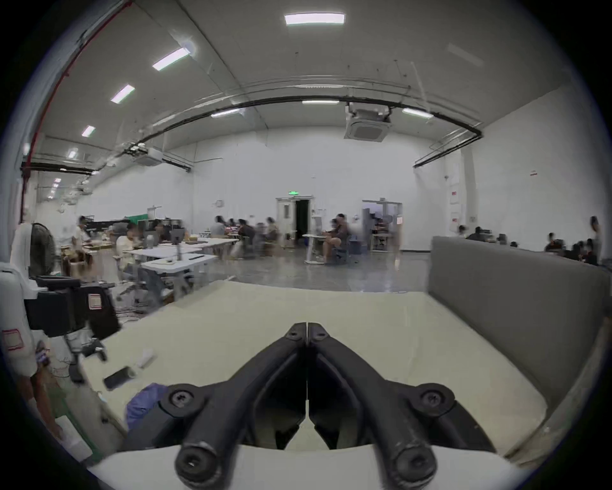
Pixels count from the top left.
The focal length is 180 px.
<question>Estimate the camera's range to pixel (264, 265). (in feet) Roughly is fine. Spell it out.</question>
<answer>Fifteen feet</answer>
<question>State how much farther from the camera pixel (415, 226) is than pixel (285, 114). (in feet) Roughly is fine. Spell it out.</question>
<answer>Three feet</answer>
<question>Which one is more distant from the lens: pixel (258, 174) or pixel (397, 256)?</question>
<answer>Pixel (258, 174)</answer>
